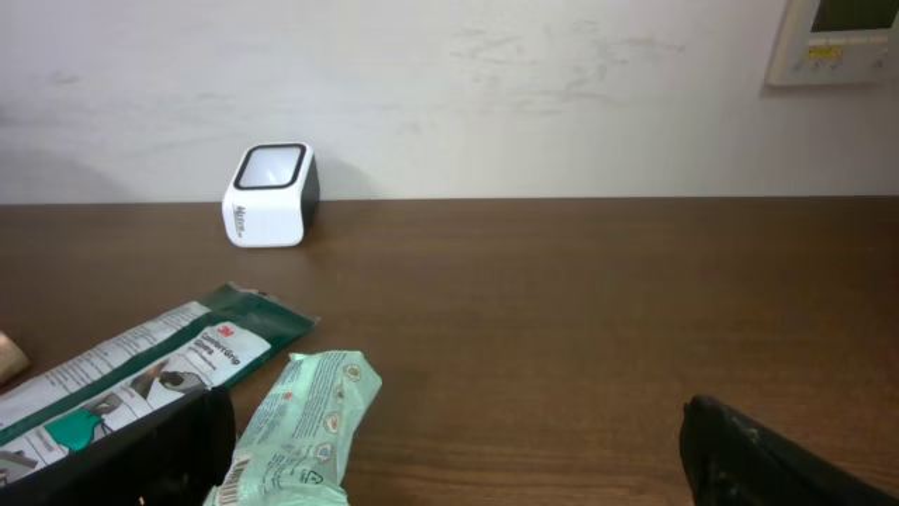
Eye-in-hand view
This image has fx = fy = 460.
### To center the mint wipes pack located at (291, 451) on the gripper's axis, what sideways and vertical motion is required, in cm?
Left by 8.4 cm / down by 12.9 cm.

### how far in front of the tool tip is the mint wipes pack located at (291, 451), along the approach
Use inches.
4.1 in.

